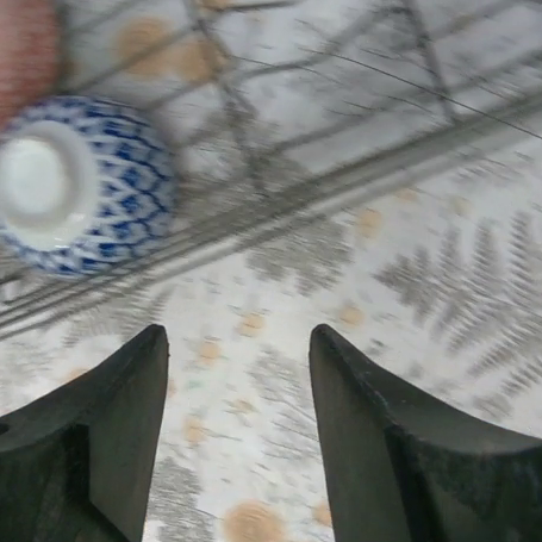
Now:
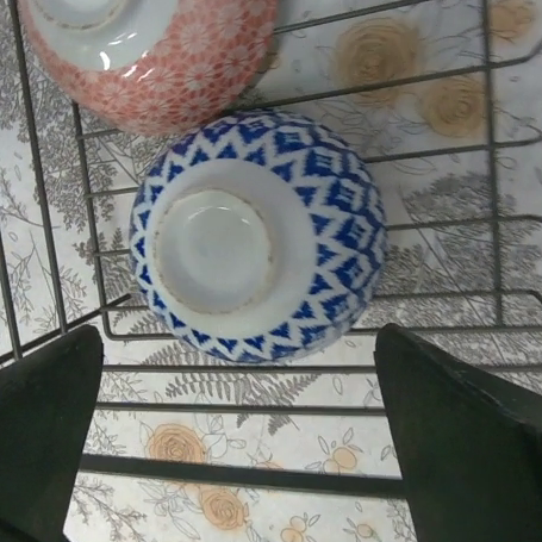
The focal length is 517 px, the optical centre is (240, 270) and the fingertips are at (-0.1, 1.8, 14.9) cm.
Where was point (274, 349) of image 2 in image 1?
[101, 248]
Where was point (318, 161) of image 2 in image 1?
[94, 110]
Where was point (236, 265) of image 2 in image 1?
[48, 189]
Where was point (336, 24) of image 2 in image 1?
[104, 30]
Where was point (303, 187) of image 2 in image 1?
[83, 127]
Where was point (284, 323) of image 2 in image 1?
[92, 223]
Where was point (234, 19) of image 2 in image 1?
[19, 36]
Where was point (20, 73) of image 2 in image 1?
out of view
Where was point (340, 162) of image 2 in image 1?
[113, 110]
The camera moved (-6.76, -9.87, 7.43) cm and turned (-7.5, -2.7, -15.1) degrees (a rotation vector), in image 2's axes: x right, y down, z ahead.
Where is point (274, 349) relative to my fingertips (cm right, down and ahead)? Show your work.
In image 1: (101, 248)
Lens distortion: small
Corrected for the turn = (101, 248) rotated by (7.5, 2.7, 15.1) degrees = (144, 148)
Parallax in y = 148 − 349 = -201 px
Pixels from centre = 148 − 270 = -122 px
Depth = (focal length × move down − pixels from centre × move ahead) ÷ parallax = (517 × (-9.87) − (-122) × 7.43) ÷ (-201) = (-5102.79 − (-906.46)) ÷ (-201) = -4196.33 ÷ (-201) = 20.9 cm
Right of the camera = (x − centre x) × depth ÷ focal length = (274 − 240) × 20.9 ÷ 517 = 1.4 cm
Down from the camera = (y − centre y) × depth ÷ focal length = (349 − 270) × 20.9 ÷ 517 = 3.2 cm
From the fingertips = (right, down, depth) − fingertips = (1.4, 3.2, 20.9) − (-0.1, 1.8, 14.9) = (1.5, 1.4, 6.0) cm
Is that point where the fingertips would close? no
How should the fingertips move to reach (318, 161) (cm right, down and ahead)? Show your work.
In image 1: (94, 110)
Lens distortion: small
Corrected for the turn = (94, 110) rotated by (7.5, 2.7, 15.1) degrees = (170, 4)
Parallax in y = 4 − 161 = -157 px
Pixels from centre = 4 − 270 = -266 px
Depth = (focal length × move down − pixels from centre × move ahead) ÷ parallax = (517 × (-9.87) − (-266) × 7.43) ÷ (-157) = (-5102.79 − (-1976.38)) ÷ (-157) = -3126.41 ÷ (-157) = 19.9 cm
Right of the camera = (x − centre x) × depth ÷ focal length = (318 − 240) × 19.9 ÷ 517 = 3.0 cm
Down from the camera = (y − centre y) × depth ÷ focal length = (161 − 270) × 19.9 ÷ 517 = -4.2 cm
From the fingertips = (right, down, depth) − fingertips = (3.0, -4.2, 19.9) − (-0.1, 1.8, 14.9) = (3.1, -6.0, 5.0) cm
Is that point where the fingertips would close? no
